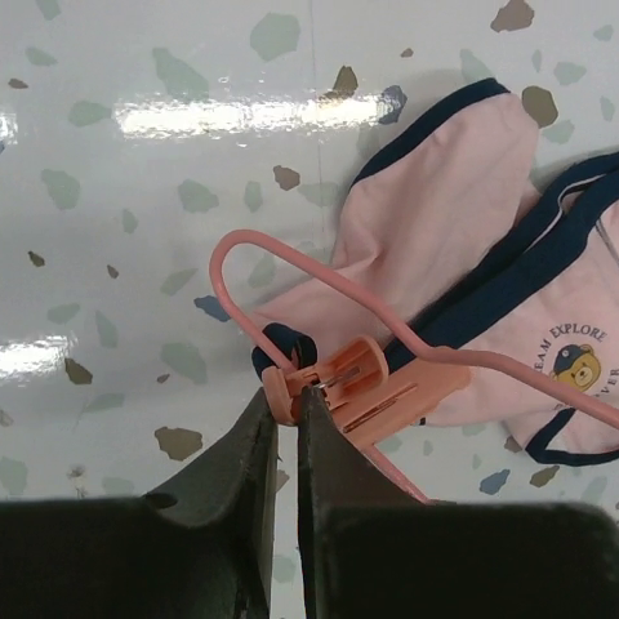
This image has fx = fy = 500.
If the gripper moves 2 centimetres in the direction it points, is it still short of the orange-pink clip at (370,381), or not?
no
